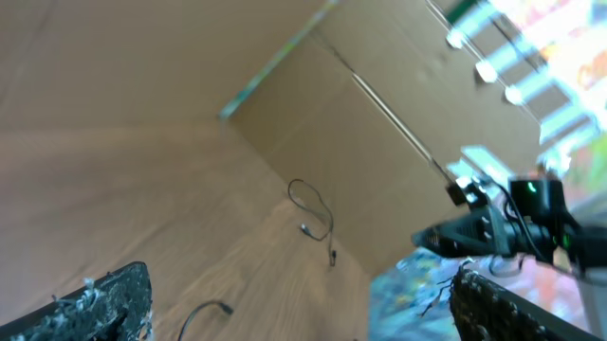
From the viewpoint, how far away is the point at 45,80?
1.526ft

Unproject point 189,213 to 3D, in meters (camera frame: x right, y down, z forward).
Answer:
(-0.241, 0.089, 0.644)

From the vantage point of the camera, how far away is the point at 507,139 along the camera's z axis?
969mm

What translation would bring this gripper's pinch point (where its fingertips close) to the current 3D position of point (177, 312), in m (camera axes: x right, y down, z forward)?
(-0.194, 0.184, 0.376)

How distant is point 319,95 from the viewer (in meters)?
1.071

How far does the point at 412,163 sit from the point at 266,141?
52.0cm

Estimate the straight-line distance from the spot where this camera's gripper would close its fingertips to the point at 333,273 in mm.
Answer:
898

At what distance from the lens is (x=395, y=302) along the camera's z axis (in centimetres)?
117.1

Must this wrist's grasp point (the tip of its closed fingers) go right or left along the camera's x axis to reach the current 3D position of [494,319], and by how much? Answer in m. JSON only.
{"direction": "right", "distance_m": 0.047}

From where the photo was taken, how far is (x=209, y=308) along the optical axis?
0.518m

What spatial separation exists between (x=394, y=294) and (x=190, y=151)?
0.897 metres

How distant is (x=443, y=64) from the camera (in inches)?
38.14

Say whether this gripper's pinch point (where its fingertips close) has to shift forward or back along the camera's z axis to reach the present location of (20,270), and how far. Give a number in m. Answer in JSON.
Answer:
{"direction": "forward", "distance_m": 0.264}

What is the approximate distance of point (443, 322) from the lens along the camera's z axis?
1146mm

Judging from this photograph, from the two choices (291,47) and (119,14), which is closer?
(119,14)

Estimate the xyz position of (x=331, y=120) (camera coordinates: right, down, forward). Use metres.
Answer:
(0.094, -0.176, 1.078)

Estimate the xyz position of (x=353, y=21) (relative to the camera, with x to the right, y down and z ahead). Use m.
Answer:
(0.160, -0.491, 1.003)

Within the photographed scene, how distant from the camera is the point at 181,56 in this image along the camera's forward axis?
2.176 ft

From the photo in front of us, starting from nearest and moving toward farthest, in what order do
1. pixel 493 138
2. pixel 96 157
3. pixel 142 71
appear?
pixel 96 157
pixel 142 71
pixel 493 138

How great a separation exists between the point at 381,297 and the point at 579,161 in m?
0.793

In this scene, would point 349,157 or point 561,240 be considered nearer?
point 561,240

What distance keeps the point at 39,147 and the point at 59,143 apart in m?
0.033

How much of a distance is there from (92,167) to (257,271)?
381mm

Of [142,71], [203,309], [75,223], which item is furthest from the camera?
[142,71]

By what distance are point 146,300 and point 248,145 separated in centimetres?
105.0

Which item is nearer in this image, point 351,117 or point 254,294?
point 254,294

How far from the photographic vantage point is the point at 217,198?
75.8cm
